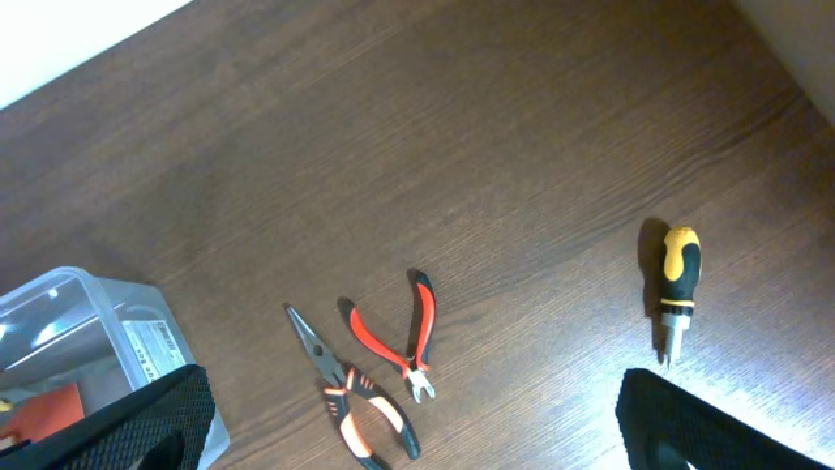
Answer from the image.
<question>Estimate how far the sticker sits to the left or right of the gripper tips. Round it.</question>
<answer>It's 20 cm to the left.</answer>
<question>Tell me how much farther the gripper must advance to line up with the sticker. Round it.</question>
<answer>The sticker is 18 cm ahead.</answer>
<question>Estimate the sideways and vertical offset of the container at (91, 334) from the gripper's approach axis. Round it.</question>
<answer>You'd move 29 cm to the left and 17 cm down.</answer>
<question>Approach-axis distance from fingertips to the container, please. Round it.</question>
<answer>Looks like 24 cm.</answer>
